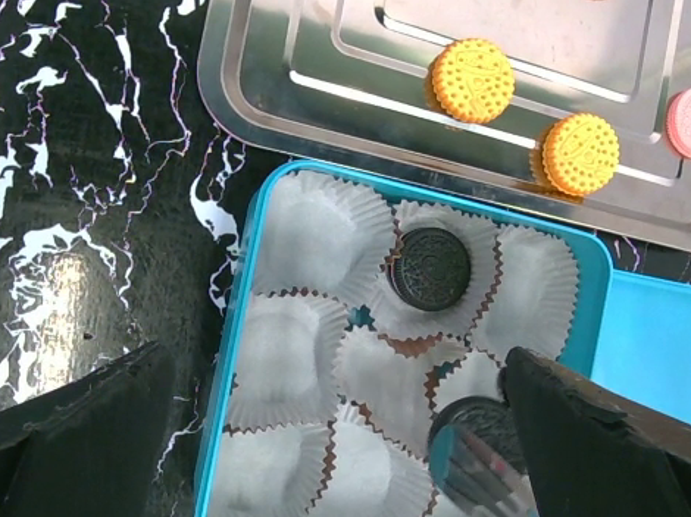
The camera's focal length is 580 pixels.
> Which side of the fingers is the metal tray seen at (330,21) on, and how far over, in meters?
0.011m to the left
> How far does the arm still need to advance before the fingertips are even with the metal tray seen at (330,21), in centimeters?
22.7cm
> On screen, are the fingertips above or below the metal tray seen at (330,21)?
below
